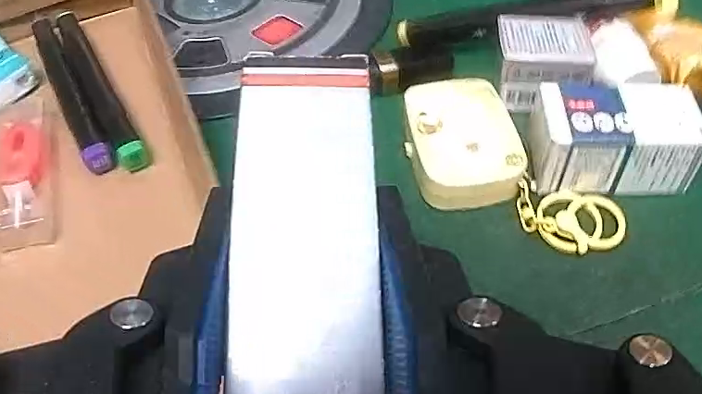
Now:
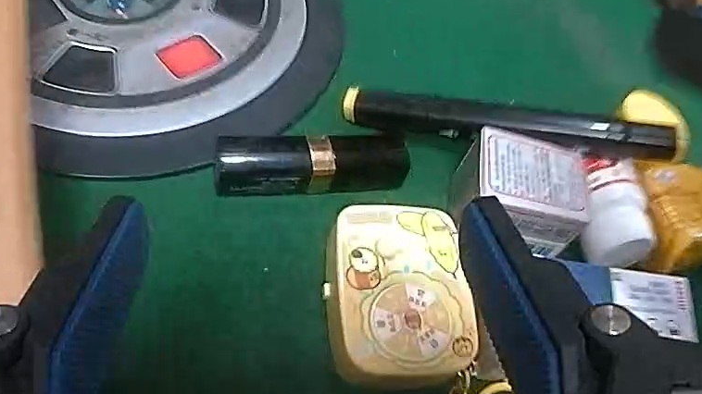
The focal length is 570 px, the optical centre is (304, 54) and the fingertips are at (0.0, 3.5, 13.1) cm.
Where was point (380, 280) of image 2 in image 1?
[443, 126]
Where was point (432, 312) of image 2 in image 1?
[487, 140]
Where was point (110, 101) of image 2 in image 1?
[226, 68]
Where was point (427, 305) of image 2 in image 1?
[482, 136]
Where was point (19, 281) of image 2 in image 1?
[184, 196]
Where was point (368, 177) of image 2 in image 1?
[425, 75]
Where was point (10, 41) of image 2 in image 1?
[146, 38]
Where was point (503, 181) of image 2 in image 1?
[519, 46]
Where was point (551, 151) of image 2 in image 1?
[556, 21]
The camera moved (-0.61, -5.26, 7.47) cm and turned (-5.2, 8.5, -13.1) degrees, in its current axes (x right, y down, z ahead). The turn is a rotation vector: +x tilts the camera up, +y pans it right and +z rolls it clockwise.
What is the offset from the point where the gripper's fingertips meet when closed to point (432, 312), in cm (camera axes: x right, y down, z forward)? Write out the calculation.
Match in image 1: (487, 140)
Lens distortion: too large to triangulate
Depth by eye ≈ 15.8 cm
Right of the camera ≈ 3.9 cm
Down from the camera ≈ 7.9 cm
From the fingertips = (right, down, depth) - fingertips = (3.9, 7.9, 15.8) - (0.0, 3.5, 13.1) = (3.9, 4.4, 2.7) cm
If I closed now, would that point be between the fingertips? no
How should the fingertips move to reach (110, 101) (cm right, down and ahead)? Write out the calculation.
Match in image 1: (226, 68)
Lens distortion: small
Without the rotation = (226, 68) rotated by (5.2, -8.5, 13.1) degrees = (142, -12)
Disparity in y = -12 - 101 = -113 px
Pixels from centre = -12 - 54 = -66 px
Depth = (focal length × move down - pixels from centre × move ahead) / disparity = (570 × (-5.26) - (-66) × 7.47) / (-113) = (-2998.2 - (-493.02)) / (-113) = -2505.18 / (-113) = 22.2 cm
Right of the camera ≈ -7.9 cm
Down from the camera ≈ 1.9 cm
From the fingertips = (right, down, depth) - fingertips = (-7.9, 1.9, 22.2) - (0.0, 3.5, 13.1) = (-7.9, -1.6, 9.1) cm
If I closed now, would that point be between the fingertips? no
